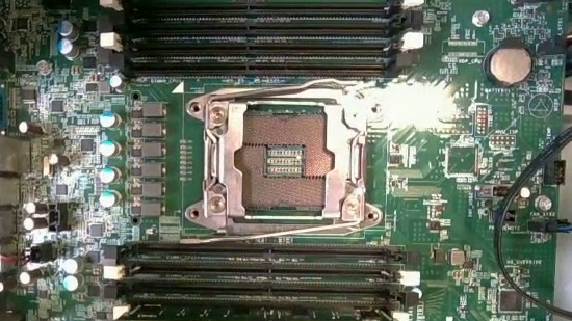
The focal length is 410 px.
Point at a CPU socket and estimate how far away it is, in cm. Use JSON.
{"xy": [282, 160], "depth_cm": 21.4}
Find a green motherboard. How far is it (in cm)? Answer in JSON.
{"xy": [447, 199], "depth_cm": 21.2}
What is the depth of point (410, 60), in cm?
19.4
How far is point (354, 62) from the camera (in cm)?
20.8
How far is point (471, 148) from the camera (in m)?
0.210
